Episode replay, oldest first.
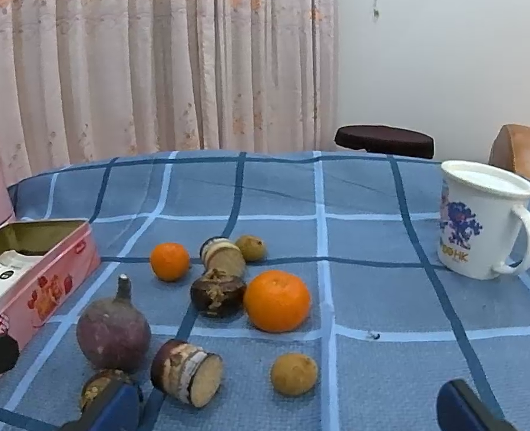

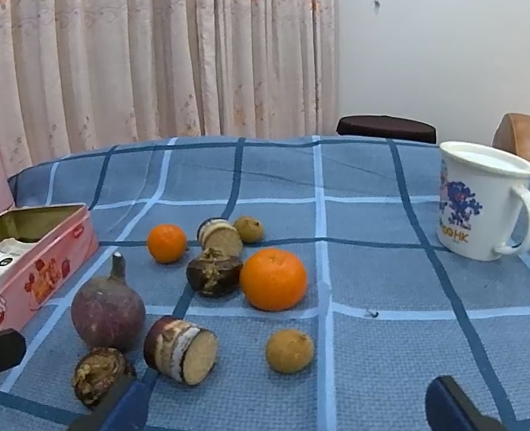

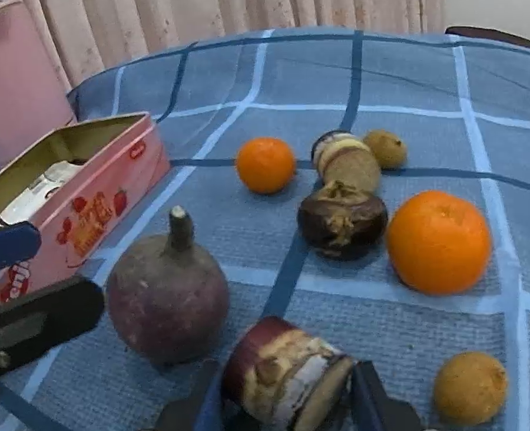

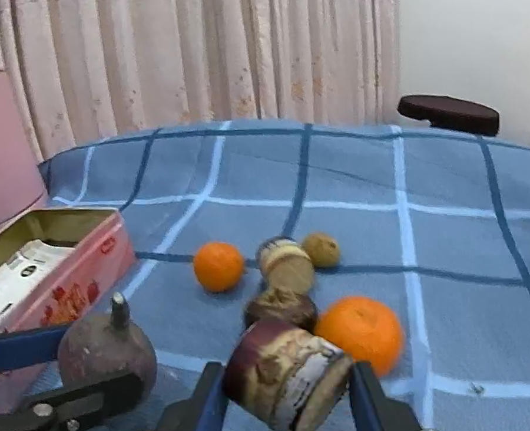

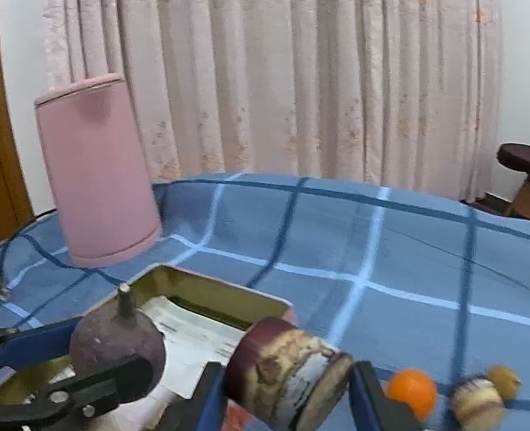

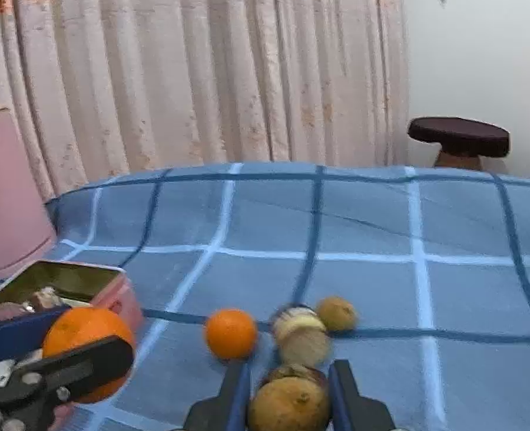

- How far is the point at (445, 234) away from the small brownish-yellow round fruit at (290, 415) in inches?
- ~11.7 inches.
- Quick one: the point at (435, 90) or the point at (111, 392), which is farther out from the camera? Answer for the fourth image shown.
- The point at (435, 90).
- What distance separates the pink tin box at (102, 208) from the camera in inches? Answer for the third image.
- ~8.7 inches.
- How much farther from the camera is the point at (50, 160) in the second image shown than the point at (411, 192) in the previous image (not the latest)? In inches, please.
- 6.0 inches.
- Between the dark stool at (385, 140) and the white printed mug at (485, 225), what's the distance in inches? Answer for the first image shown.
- ~72.3 inches.
